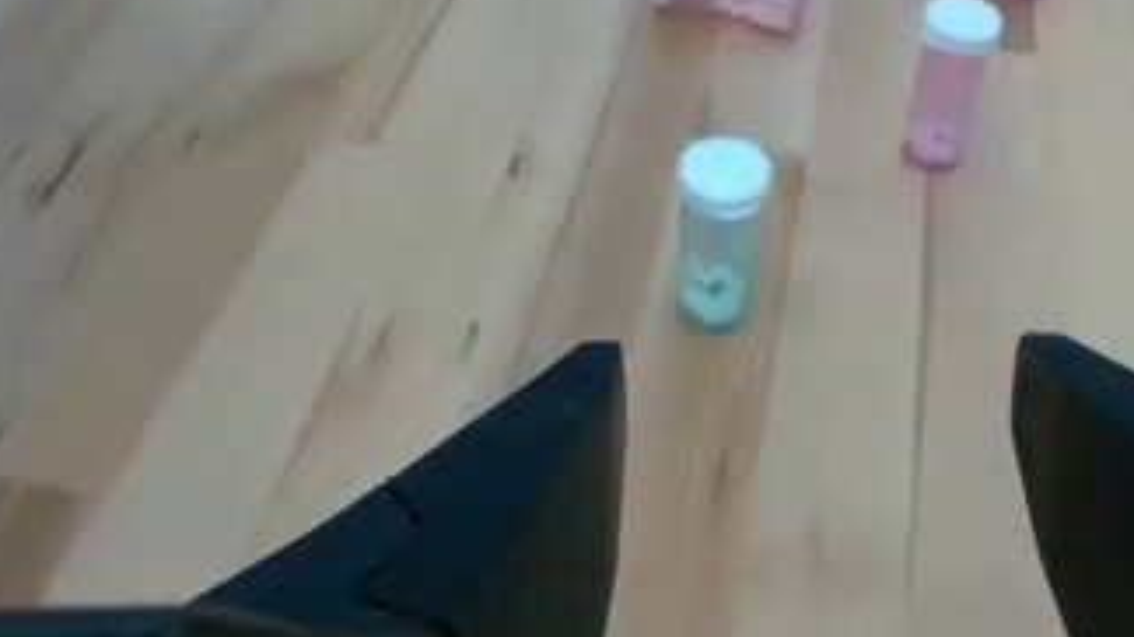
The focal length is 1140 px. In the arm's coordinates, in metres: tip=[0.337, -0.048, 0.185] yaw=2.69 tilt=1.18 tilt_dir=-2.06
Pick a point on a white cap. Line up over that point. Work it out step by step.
White cap: at (722, 162)
Where the gripper would land: below the picture
Offset right in the picture: about 0.002 m
Offset up in the picture: about 0.178 m
Picture right, in the arm's axes = (cos(yaw), sin(yaw)) = (cos(2.69), sin(2.69)) = (-0.900, 0.436)
Picture up, in the arm's axes = (-sin(yaw), cos(yaw)) = (-0.436, -0.900)
Move = offset right * picture right + offset up * picture up = 0.002 * (-0.900, 0.436) + 0.178 * (-0.436, -0.900) = (-0.079, -0.159) m
Target = tip + move = (0.337, -0.048) + (-0.079, -0.159) = (0.258, -0.207) m
Distance to move = sqrt((-0.079)^2 + (-0.159)^2) = 0.178 m
Lined up before the move (within 0.02 m)? 0.178 >= 0.02, so no
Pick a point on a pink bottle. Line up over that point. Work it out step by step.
Pink bottle: at (964, 22)
Where the gripper would land: below the picture
Offset right in the picture: about 0.082 m
Offset up in the picture: about 0.250 m
Picture right, in the arm's axes = (cos(yaw), sin(yaw)) = (cos(2.69), sin(2.69)) = (-0.900, 0.436)
Picture up, in the arm's axes = (-sin(yaw), cos(yaw)) = (-0.436, -0.900)
Move = offset right * picture right + offset up * picture up = 0.082 * (-0.900, 0.436) + 0.250 * (-0.436, -0.900) = (-0.183, -0.189) m
Target = tip + move = (0.337, -0.048) + (-0.183, -0.189) = (0.154, -0.237) m
Distance to move = sqrt((-0.183)^2 + (-0.189)^2) = 0.263 m
Lined up before the move (within 0.02 m)? 0.263 >= 0.02, so no
